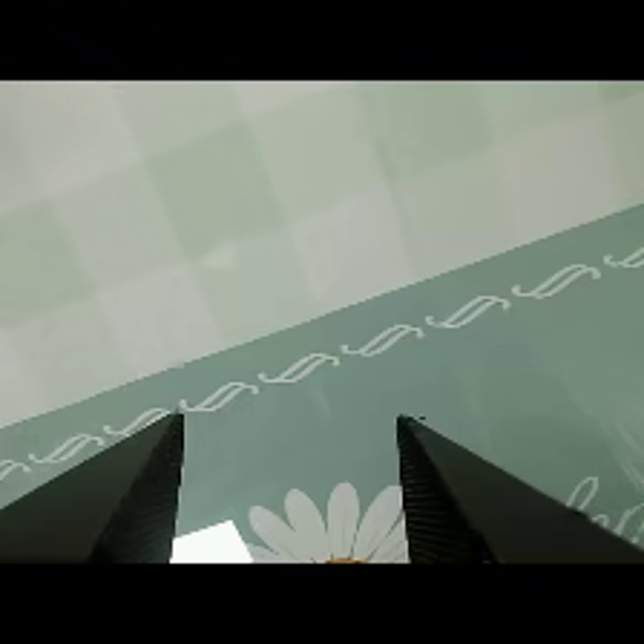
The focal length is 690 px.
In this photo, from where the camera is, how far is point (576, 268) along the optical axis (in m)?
0.263

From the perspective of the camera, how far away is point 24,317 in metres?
0.268

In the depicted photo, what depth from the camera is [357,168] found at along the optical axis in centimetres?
24.9

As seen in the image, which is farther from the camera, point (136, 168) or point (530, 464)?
point (530, 464)

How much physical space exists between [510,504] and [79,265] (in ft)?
0.701

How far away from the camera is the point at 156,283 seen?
0.264 metres

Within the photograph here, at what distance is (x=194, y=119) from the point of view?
9.53 inches

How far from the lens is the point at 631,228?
25.9 cm

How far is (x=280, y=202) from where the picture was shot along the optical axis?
253 millimetres

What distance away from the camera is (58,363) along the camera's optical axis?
0.903 ft

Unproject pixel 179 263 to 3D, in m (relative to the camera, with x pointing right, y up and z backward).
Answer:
(-0.045, 0.026, -0.261)

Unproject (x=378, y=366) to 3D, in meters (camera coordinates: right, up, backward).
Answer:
(0.031, -0.013, -0.277)

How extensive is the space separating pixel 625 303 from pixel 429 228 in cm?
8.4

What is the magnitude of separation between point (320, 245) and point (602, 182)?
10.5 cm

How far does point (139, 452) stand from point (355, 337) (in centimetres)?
18.3

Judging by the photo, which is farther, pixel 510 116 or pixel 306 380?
pixel 306 380

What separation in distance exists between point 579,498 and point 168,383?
0.183m

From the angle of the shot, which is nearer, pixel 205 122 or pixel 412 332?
pixel 205 122

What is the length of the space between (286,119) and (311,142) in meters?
0.012

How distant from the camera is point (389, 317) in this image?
270 millimetres

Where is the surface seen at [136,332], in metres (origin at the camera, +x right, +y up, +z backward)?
(-0.064, 0.000, -0.271)
